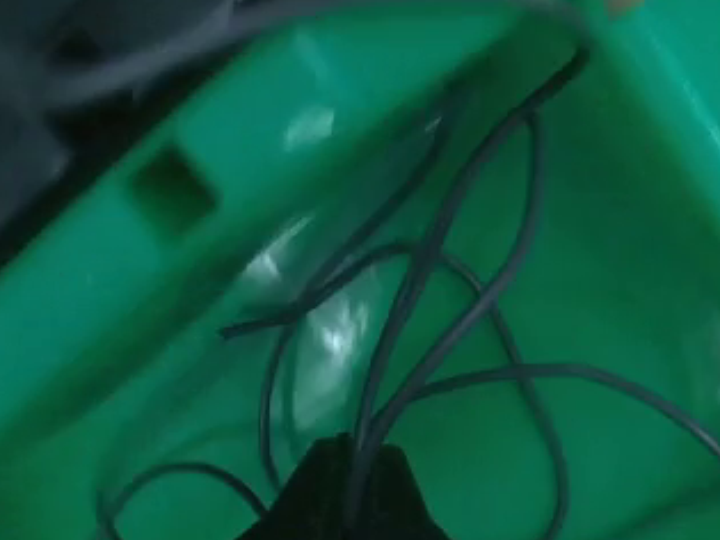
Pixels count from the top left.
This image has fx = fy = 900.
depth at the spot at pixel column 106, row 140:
9.4 centimeters
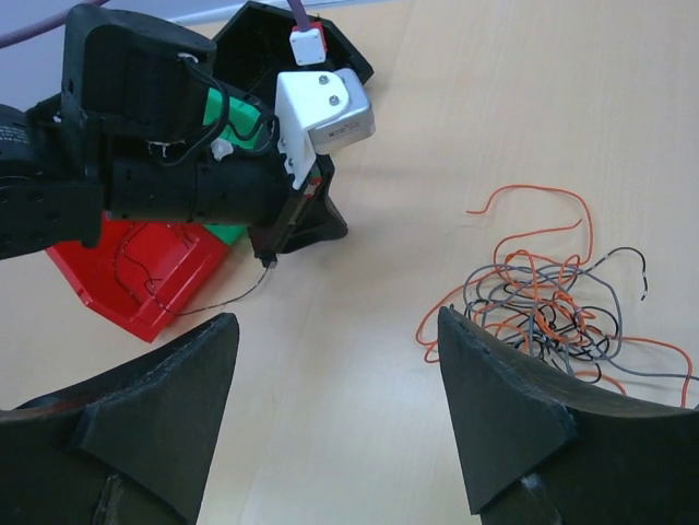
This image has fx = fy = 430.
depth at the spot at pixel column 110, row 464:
7.1 centimeters
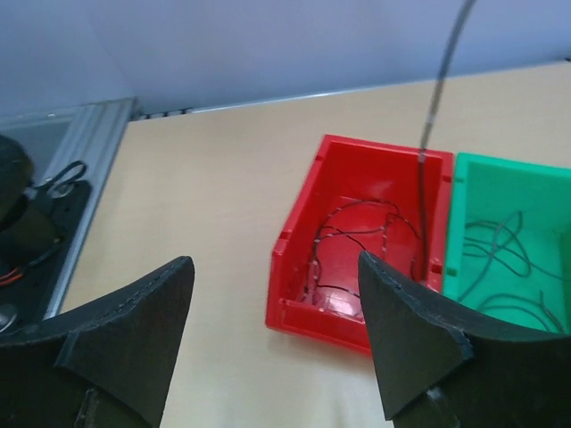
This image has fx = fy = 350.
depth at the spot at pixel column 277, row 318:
27.4 centimeters
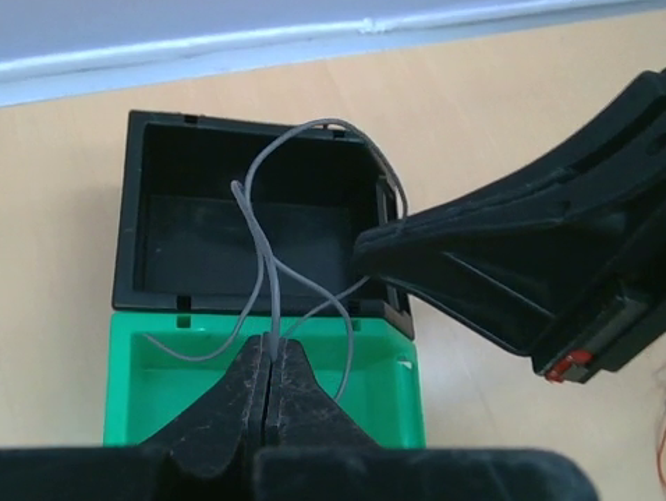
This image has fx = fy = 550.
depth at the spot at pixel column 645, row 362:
43.2 centimeters
